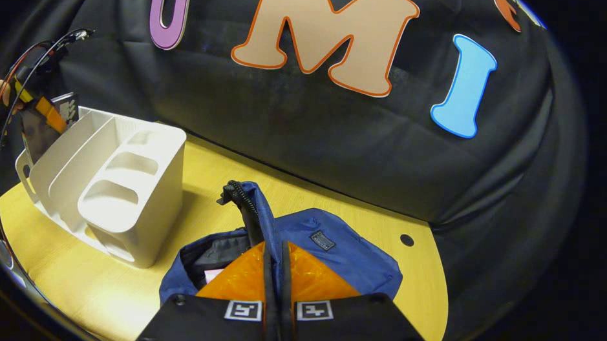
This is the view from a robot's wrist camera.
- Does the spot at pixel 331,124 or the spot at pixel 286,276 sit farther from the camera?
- The spot at pixel 331,124 is farther.
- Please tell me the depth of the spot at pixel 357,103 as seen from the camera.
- Roughly 16.3 inches from the viewpoint.
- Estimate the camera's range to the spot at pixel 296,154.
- The spot at pixel 296,154 sits about 21.6 inches away.
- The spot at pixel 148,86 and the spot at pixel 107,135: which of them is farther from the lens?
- That's the spot at pixel 148,86.
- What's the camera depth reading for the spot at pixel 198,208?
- The spot at pixel 198,208 sits about 16.4 inches away.
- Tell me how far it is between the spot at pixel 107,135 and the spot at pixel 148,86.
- Looks like 9.3 inches.
